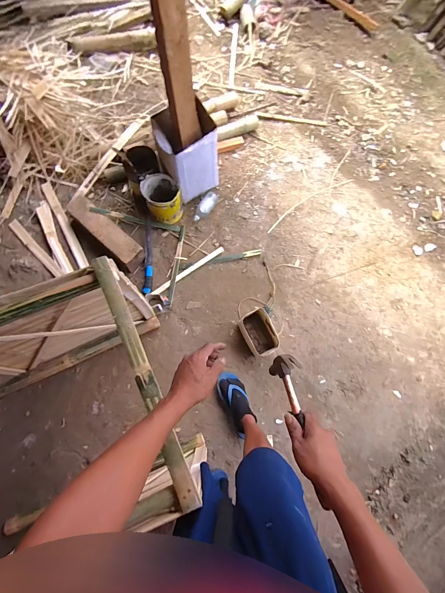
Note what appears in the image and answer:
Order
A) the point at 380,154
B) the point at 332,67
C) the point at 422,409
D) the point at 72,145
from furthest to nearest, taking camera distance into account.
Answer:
the point at 332,67
the point at 380,154
the point at 72,145
the point at 422,409

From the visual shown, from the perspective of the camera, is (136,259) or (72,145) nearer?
(136,259)

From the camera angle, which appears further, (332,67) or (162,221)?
(332,67)

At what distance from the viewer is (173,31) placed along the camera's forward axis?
33.83 inches

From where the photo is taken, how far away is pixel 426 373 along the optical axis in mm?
1374

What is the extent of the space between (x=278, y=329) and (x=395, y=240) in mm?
844

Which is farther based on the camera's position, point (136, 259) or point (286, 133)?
point (286, 133)

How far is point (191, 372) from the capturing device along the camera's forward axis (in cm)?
50.7

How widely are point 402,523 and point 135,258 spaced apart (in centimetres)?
163.5

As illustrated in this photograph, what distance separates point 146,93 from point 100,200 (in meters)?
0.842

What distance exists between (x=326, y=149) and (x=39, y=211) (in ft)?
5.343

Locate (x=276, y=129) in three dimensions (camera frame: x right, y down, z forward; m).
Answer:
(0.326, -1.005, 1.748)

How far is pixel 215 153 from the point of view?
1.302m

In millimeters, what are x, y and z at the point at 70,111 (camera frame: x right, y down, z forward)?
(-795, -965, 1515)

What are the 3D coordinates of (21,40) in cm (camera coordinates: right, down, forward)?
(-137.4, -174.8, 197.8)

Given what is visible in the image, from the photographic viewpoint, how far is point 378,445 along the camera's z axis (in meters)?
1.269

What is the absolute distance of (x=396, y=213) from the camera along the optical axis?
1.610 m

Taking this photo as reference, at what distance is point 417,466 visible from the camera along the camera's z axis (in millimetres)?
1277

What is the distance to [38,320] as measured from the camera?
2.884ft

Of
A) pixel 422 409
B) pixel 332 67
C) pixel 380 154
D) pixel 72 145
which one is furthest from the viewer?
pixel 332 67

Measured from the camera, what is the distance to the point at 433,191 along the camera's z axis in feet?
5.503

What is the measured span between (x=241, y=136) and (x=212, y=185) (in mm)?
400

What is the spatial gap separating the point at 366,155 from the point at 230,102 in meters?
0.869
